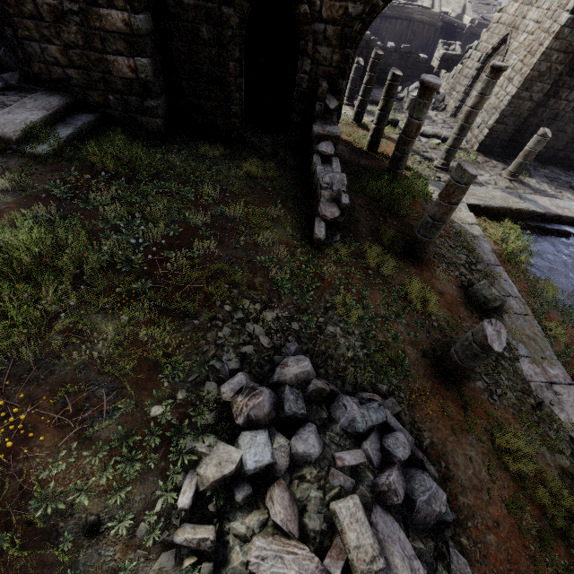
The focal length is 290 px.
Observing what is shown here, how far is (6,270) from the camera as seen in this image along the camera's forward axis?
383 centimetres

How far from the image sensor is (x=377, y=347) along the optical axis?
5.55 metres

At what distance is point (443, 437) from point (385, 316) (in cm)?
233

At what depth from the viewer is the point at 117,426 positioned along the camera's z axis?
10.9 ft

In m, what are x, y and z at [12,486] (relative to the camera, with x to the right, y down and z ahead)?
(-2.64, 1.92, 2.76)

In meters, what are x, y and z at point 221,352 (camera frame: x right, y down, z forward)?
(-1.01, 1.01, 4.38)

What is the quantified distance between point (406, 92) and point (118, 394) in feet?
76.9

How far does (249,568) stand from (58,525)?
1.92 m

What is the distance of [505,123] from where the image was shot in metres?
14.0

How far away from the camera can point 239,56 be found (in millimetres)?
7586

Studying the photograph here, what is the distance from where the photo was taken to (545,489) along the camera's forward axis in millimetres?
4859

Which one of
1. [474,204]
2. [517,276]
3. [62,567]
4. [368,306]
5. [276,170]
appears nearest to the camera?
[62,567]

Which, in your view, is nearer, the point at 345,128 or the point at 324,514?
the point at 324,514

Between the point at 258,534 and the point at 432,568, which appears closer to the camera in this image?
the point at 258,534

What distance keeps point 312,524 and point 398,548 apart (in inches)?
41.3

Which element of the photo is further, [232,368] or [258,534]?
[232,368]

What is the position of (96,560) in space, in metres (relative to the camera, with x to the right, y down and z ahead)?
(-1.80, 2.58, 2.71)

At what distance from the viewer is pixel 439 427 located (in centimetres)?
501

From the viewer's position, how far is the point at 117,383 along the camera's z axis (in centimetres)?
355

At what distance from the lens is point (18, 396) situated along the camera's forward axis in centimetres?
312

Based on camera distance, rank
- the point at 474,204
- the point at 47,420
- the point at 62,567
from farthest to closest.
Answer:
the point at 474,204, the point at 47,420, the point at 62,567

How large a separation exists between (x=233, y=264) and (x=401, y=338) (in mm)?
3694

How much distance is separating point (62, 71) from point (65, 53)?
1.51 ft
